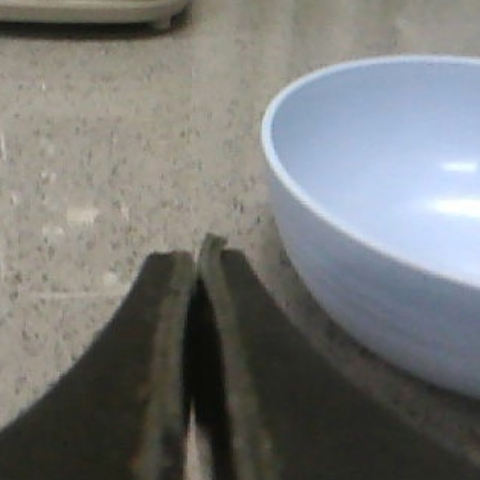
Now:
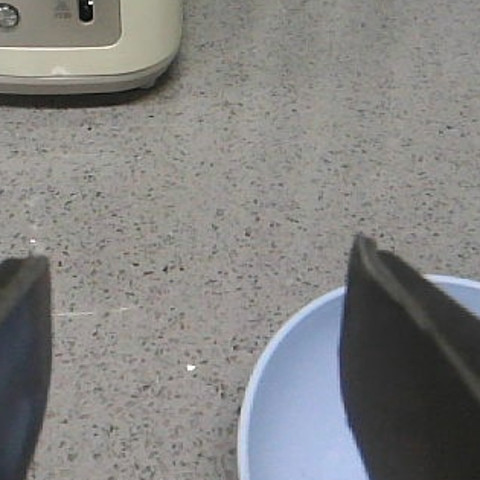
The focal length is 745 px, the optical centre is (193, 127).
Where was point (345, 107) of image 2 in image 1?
[354, 42]
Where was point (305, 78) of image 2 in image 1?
[314, 26]
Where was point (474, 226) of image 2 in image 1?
out of view
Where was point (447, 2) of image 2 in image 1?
out of view
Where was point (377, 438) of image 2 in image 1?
on the gripper
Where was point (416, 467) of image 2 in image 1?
on the gripper
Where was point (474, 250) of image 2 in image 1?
out of view
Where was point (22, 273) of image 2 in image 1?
on the gripper
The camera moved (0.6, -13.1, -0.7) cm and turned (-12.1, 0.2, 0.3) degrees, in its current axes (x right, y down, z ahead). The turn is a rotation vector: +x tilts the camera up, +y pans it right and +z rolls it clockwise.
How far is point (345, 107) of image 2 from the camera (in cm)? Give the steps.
In image 1: (354, 42)
Lens distortion: small
With the camera's turn undone = (354, 42) rotated by (12.1, -0.2, -0.3) degrees = (358, -125)
Disparity in y = -125 - 107 = -232 px
Pixels from centre = -125 - 127 = -252 px
Depth = (focal length · move down - pixels from centre · move ahead) / disparity = (745 · (-13.1) - (-252) · (-0.7)) / (-232) = (-9759.5 - 176.4) / (-232) = -9935.9 / (-232) = 42.8 cm
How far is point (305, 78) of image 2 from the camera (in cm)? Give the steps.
In image 1: (314, 26)
Lens distortion: small
With the camera's turn undone = (314, 26) rotated by (12.1, -0.2, -0.3) degrees = (317, -142)
Disparity in y = -142 - 78 = -220 px
Pixels from centre = -142 - 127 = -269 px
Depth = (focal length · move down - pixels from centre · move ahead) / disparity = (745 · (-13.1) - (-269) · (-0.7)) / (-220) = (-9759.5 - 188.3) / (-220) = -9947.8 / (-220) = 45.2 cm
